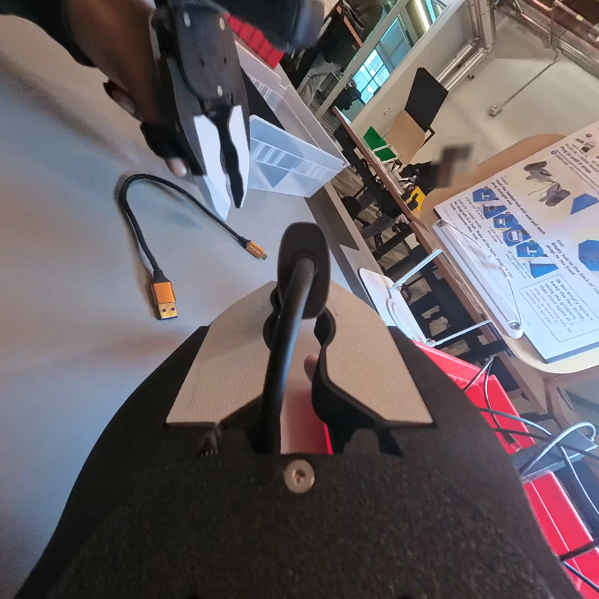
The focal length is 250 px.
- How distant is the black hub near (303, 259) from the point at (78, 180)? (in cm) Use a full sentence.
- The distance separating the point at (78, 180) and the black hub near (303, 259) is roughly 24.1 cm.
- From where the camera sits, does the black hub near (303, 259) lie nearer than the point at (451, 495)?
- no
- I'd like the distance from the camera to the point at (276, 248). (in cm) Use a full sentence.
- In this image, the depth of the point at (276, 248) is roughly 35.1 cm.
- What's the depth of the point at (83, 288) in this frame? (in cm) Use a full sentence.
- The camera sees the point at (83, 288) at a depth of 16.8 cm.
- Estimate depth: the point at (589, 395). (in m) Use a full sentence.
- The z-distance from the camera to the point at (589, 395) is 2.161 m.
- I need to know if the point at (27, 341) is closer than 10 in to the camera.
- yes
